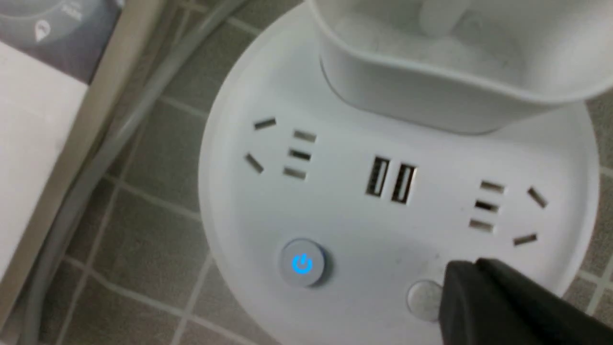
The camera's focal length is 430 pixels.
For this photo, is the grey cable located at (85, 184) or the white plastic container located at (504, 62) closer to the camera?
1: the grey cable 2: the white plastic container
2
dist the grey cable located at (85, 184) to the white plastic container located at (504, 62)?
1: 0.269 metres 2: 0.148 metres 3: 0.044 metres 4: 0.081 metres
2
